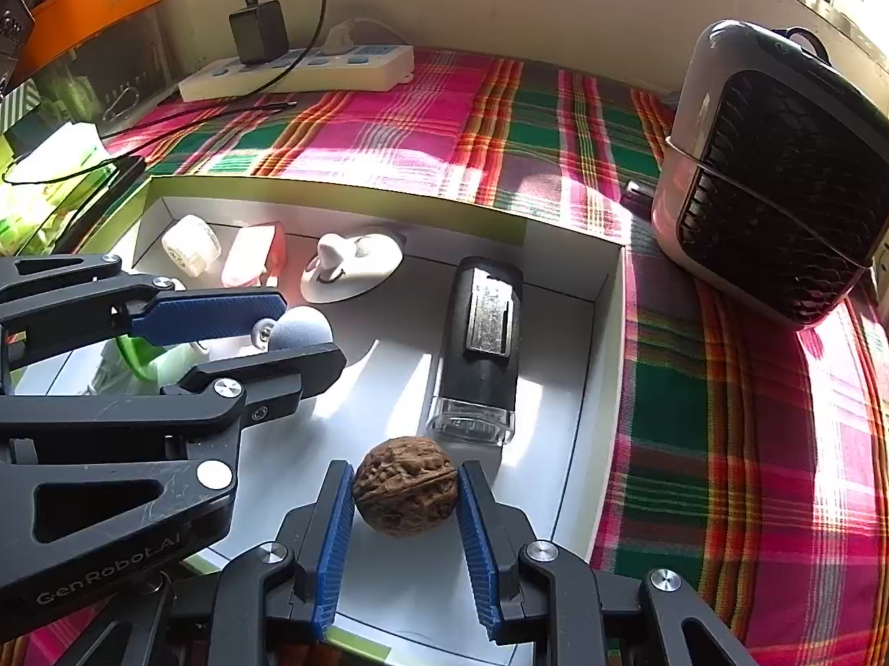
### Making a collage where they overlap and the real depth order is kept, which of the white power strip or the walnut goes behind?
The white power strip

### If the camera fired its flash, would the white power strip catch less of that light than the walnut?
Yes

